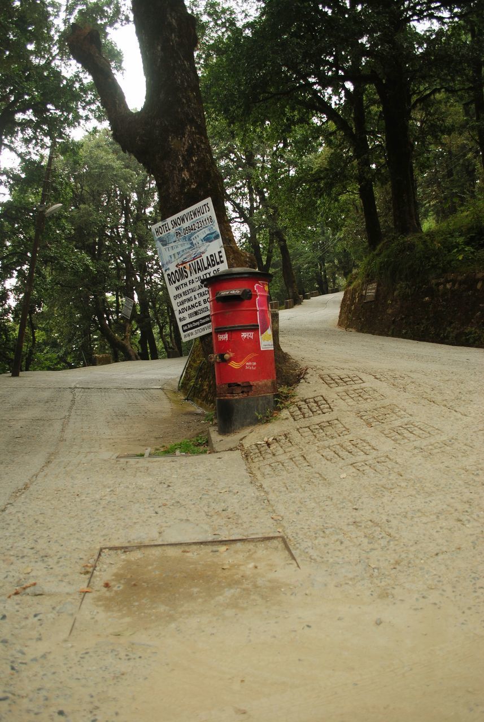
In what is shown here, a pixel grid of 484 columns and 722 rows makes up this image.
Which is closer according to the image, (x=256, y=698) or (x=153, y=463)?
(x=256, y=698)

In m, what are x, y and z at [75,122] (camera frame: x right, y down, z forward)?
(-6.26, -8.96, 20.91)

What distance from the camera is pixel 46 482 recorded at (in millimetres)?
4852

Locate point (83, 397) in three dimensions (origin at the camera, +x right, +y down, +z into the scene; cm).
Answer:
(-304, 70, 1067)

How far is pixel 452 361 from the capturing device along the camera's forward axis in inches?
324

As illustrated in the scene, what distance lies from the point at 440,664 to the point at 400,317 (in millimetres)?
12077

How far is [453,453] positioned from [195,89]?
6146mm

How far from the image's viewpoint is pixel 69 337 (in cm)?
3478

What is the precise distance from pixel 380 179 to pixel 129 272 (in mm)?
19151

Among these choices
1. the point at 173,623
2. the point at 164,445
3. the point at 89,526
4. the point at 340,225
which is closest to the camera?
the point at 173,623

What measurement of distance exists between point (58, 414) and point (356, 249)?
82.2ft

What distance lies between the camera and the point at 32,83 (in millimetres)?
18500

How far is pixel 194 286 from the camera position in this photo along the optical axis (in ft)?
24.3

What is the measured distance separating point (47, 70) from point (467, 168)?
19.1m

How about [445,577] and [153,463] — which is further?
[153,463]

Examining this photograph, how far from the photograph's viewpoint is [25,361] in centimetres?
3731

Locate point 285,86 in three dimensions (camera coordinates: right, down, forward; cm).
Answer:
(107, -678, 1371)

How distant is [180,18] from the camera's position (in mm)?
7816

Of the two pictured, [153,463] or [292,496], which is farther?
[153,463]

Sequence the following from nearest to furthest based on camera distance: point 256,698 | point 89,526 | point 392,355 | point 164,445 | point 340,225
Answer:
point 256,698 → point 89,526 → point 164,445 → point 392,355 → point 340,225

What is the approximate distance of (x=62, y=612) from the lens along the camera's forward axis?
263cm

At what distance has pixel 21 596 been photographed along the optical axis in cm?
277

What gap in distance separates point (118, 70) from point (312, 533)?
18.8 m
